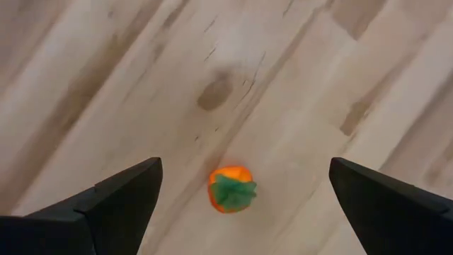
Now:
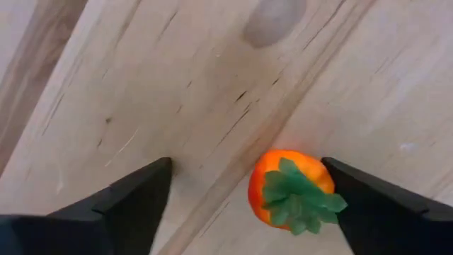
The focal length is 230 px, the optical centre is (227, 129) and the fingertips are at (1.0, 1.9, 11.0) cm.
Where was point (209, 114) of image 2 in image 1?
[179, 147]
